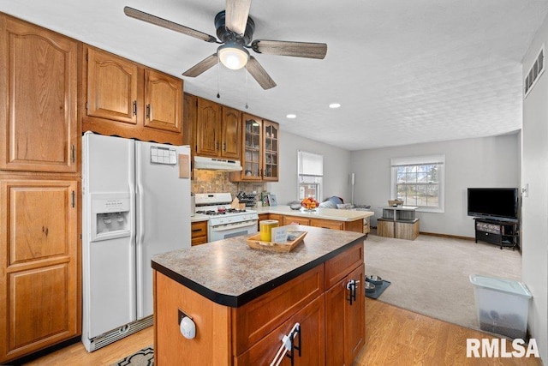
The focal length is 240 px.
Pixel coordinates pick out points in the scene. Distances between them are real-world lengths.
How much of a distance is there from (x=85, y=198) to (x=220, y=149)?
1.72m

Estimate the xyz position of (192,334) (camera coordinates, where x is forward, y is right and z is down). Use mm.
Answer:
(931, -314, 581)

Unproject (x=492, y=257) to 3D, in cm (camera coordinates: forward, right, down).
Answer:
(423, 381, 130)

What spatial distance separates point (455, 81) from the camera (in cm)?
259

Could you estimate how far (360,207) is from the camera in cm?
689

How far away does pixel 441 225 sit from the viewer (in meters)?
5.95

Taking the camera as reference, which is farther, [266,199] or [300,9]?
[266,199]

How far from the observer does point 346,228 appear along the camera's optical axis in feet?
9.70

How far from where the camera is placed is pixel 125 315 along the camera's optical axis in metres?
2.00

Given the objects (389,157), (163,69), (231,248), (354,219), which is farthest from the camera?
(389,157)

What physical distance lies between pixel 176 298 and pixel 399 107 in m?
3.61

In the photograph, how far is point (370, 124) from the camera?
4.39 metres

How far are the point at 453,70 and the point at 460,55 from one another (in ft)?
1.02

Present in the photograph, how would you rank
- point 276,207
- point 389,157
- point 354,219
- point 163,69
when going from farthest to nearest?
point 389,157, point 276,207, point 354,219, point 163,69

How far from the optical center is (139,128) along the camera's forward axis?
2.29 metres

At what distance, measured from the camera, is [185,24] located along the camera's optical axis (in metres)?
1.73

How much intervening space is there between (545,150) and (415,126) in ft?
10.2

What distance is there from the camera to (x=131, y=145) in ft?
6.68

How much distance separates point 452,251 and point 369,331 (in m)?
3.58

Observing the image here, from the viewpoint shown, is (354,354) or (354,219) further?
(354,219)

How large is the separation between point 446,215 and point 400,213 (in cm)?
106

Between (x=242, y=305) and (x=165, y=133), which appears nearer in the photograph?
(x=242, y=305)

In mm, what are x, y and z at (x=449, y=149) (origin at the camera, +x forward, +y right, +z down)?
(5848, 4219, -805)
